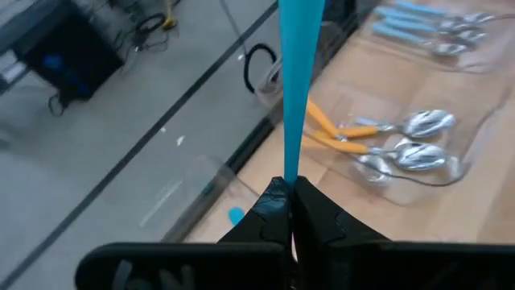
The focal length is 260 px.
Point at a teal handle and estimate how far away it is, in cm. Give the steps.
Position in the image: (381, 29)
Opposite edges: (373, 26), (421, 43)
Span in the image = √((421 − 373)² + (43 − 26)²) = 51 px
Actual span ≈ 9.0 cm
Distance = focal length × actual span ÷ span in the image = 260 × 9.0 ÷ 51 = 45.9 cm
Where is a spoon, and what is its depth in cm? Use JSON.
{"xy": [438, 48], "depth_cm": 43.2}
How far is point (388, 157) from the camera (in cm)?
36.5
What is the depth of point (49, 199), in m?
1.663
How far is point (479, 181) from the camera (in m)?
0.323
